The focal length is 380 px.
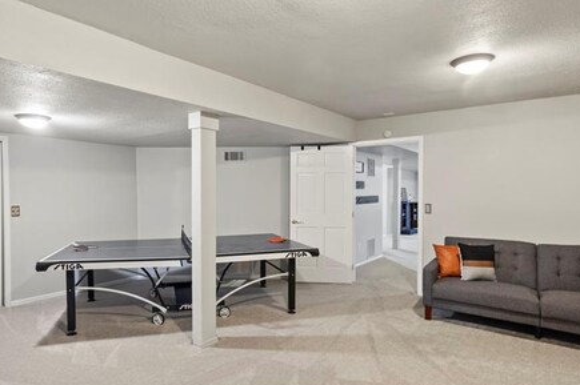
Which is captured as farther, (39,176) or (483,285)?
(39,176)

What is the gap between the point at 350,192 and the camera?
557cm

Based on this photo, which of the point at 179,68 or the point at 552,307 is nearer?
the point at 179,68

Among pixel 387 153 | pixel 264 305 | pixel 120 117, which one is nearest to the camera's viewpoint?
pixel 120 117

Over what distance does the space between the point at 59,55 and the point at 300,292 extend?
404 cm

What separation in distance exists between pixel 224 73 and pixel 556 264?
12.4 feet

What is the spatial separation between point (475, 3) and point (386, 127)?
131 inches

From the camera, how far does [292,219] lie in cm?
575

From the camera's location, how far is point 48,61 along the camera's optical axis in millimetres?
2005

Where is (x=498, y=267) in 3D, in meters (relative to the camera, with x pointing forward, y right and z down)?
(4.34, 2.25, 0.82)

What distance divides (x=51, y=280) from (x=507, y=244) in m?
5.59

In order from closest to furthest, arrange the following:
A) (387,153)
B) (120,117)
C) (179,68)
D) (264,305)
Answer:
1. (179,68)
2. (120,117)
3. (264,305)
4. (387,153)

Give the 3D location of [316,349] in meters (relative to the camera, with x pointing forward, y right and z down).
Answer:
(3.24, 0.21, 1.35)

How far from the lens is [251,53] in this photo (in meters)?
2.75

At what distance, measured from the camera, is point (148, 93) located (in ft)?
8.57

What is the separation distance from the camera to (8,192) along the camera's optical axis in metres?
4.35

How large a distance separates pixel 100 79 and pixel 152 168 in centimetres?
391

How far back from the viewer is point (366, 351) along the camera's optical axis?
3.24 meters

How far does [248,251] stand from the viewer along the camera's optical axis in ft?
13.1

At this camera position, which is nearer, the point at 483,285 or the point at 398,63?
the point at 398,63

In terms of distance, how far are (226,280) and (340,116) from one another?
281cm

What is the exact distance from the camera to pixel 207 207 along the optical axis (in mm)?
3321

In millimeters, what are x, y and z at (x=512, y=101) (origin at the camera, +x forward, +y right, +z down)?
(4562, 2500, -1027)
